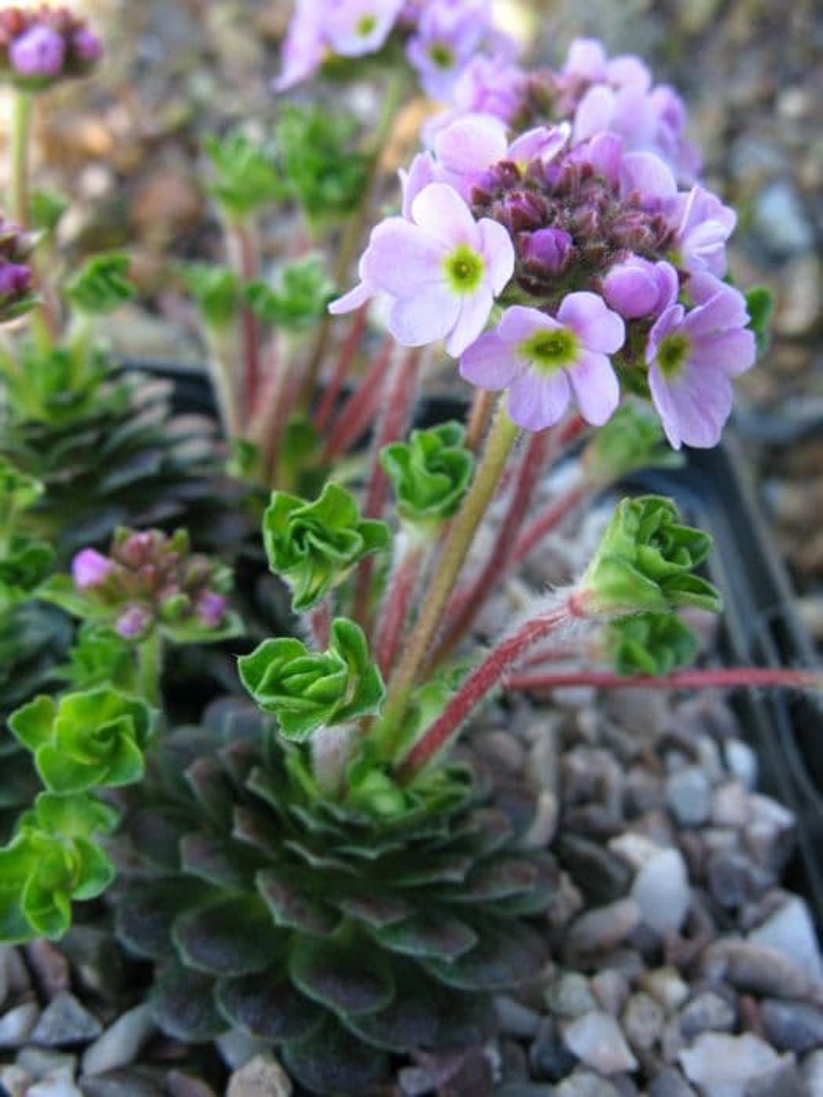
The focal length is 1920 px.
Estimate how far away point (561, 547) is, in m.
0.212
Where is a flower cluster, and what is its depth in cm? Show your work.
Position in the image: (566, 268)
Edges: (403, 181), (748, 365)
Size in the image = √((748 − 403)² + (365 − 181)²) = 391 px
True size ≈ 2.6 cm
Depth = focal length × true size / size in the image = 1920 × 2.6 / 391 = 12.8 cm
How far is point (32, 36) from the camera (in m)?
0.168
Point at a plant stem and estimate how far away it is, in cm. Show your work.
Position in the image: (447, 569)
Edges: (387, 745), (503, 397)
Size in the image = √((503 − 387)² + (745 − 397)²) = 367 px
True size ≈ 2.8 cm
Depth = focal length × true size / size in the image = 1920 × 2.8 / 367 = 14.6 cm
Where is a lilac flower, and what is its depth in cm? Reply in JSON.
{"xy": [435, 270], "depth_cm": 12.7}
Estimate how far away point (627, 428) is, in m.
0.173
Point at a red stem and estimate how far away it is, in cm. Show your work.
Position in the image: (673, 679)
Edges: (507, 682), (820, 679)
Size in the image = √((820 − 507)² + (682 − 679)²) = 313 px
True size ≈ 2.5 cm
Depth = focal length × true size / size in the image = 1920 × 2.5 / 313 = 15.3 cm
